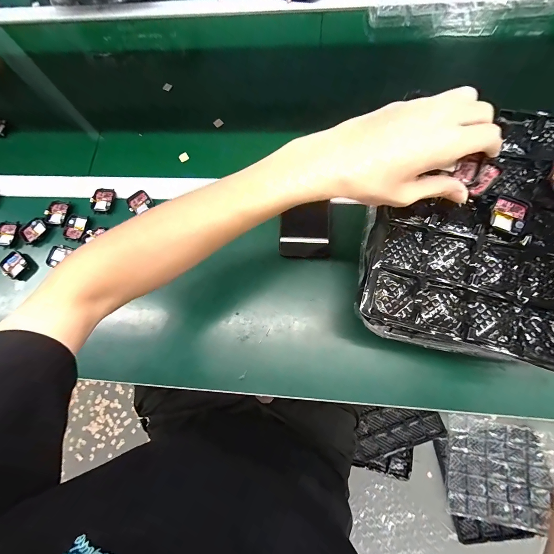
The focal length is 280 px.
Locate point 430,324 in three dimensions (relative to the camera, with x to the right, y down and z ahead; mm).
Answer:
(155, 48, 280)

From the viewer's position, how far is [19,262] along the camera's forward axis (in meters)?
0.46

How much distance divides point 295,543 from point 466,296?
0.31m

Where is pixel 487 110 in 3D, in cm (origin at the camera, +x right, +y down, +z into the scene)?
(17.0, -13.5, 22.3)

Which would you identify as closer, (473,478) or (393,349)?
(393,349)

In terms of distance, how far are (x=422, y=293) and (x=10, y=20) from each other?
1.07 metres

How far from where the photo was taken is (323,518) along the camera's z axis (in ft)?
1.05

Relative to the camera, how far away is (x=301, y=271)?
449mm

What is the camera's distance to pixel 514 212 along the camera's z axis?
0.964 feet

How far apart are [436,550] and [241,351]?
1048mm

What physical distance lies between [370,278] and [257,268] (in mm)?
213

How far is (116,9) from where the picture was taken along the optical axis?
0.63 metres

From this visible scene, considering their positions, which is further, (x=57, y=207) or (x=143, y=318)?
(x=57, y=207)

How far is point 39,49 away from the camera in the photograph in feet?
2.29

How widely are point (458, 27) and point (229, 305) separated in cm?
70.7

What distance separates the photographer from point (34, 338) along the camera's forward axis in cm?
21.7

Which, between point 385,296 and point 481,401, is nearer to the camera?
point 385,296

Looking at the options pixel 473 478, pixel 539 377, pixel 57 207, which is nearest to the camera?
pixel 539 377

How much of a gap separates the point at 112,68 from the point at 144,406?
2.932 feet

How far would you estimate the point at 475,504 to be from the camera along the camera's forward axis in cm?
89.6

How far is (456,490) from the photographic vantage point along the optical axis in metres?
0.91

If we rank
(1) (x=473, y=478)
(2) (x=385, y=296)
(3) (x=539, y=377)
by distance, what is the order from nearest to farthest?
(2) (x=385, y=296), (3) (x=539, y=377), (1) (x=473, y=478)

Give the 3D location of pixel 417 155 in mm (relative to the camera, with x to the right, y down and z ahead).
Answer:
(107, -93, 211)
